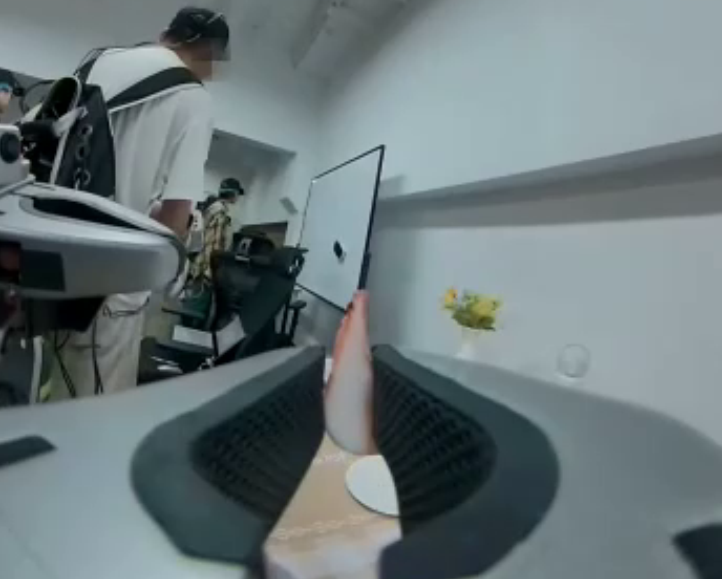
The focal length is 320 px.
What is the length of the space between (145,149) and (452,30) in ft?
5.186

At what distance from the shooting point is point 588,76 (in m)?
0.704

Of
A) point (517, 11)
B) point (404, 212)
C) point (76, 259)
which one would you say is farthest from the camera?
point (404, 212)

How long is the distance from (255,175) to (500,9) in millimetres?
4197

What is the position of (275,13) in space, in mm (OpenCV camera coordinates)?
(-797, -2493, 2129)

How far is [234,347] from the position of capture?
4.908 ft

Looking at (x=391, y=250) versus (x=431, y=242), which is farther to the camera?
(x=391, y=250)

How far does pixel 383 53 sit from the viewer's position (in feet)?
6.260

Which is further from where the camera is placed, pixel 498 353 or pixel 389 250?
pixel 389 250

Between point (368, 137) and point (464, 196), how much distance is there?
0.969 meters

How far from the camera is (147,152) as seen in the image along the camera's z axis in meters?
0.537

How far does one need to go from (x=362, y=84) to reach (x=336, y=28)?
67.7 centimetres

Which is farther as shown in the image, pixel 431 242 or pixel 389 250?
pixel 389 250

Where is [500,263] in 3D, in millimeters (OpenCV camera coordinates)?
(553, -86, 1216)

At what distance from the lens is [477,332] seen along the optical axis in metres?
1.001

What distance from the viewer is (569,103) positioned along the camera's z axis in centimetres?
77.6

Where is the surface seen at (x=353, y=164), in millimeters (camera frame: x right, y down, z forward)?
(-42, -747, 1805)

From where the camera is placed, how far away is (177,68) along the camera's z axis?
51.8 cm

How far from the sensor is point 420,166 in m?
1.466

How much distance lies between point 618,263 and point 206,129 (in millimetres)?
1174

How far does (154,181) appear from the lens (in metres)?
0.576

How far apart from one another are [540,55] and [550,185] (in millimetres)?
480

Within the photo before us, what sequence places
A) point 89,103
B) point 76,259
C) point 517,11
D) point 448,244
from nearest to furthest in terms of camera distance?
point 76,259 < point 89,103 < point 517,11 < point 448,244
